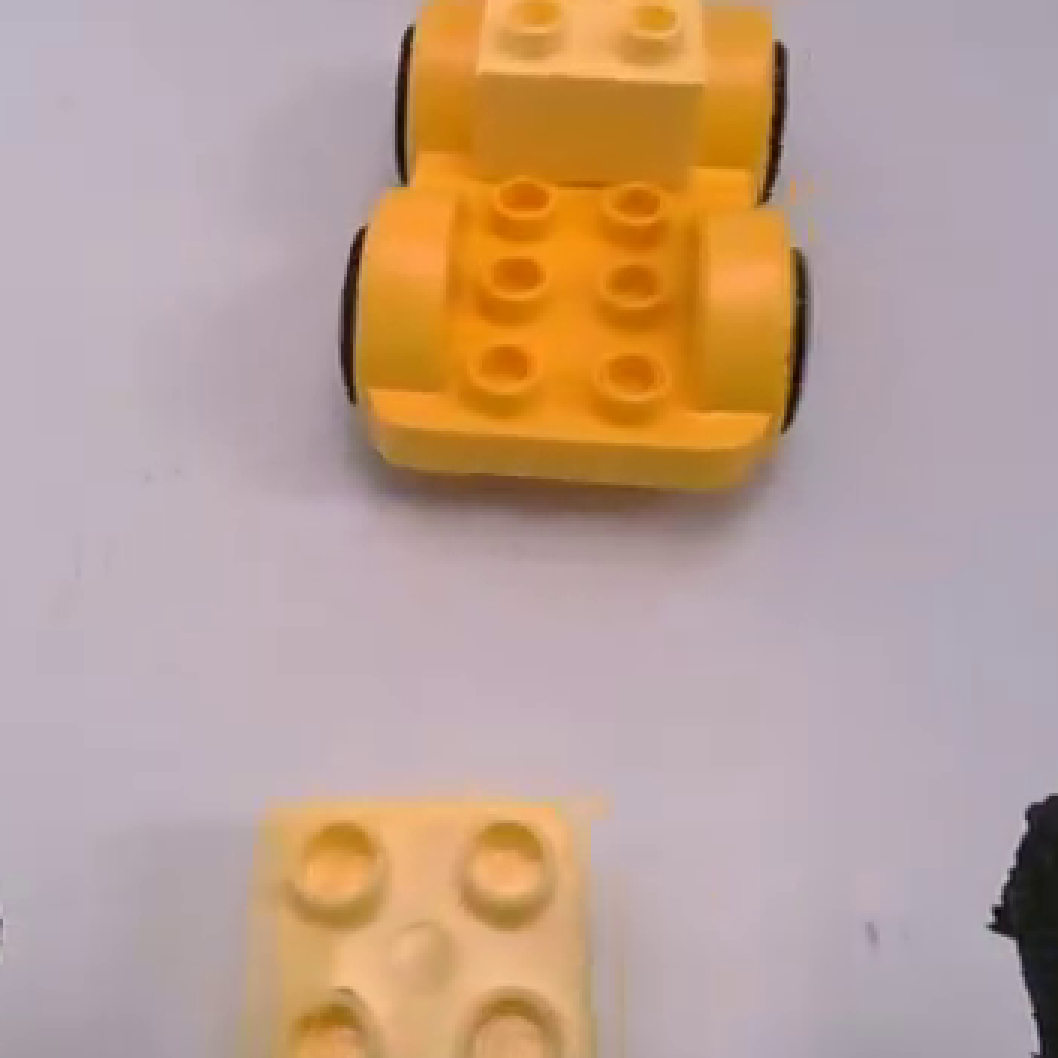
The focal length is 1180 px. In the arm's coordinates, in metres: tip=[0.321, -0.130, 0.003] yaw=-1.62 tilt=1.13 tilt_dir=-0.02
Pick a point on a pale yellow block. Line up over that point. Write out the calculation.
Pale yellow block: at (586, 97)
Spot straight below the gripper: (518, 953)
Gap right in the image: about 0.013 m
Gap up in the image: about 0.108 m
Image right, in the arm's axes = (cos(yaw), sin(yaw)) = (cos(-1.62), sin(-1.62)) = (-0.049, -0.999)
Image up, in the arm's axes = (-sin(yaw), cos(yaw)) = (0.999, -0.049)
Move = gap right * image right + gap up * image up = 0.013 * (-0.049, -0.999) + 0.108 * (0.999, -0.049) = (0.107, -0.018) m
New position = tip + move = (0.321, -0.130) + (0.107, -0.018) = (0.428, -0.148) m
Distance to move = sqrt(0.107^2 + (-0.018)^2) = 0.109 m
Lined up before the move (within 0.02 m)? 0.109 >= 0.02, so no
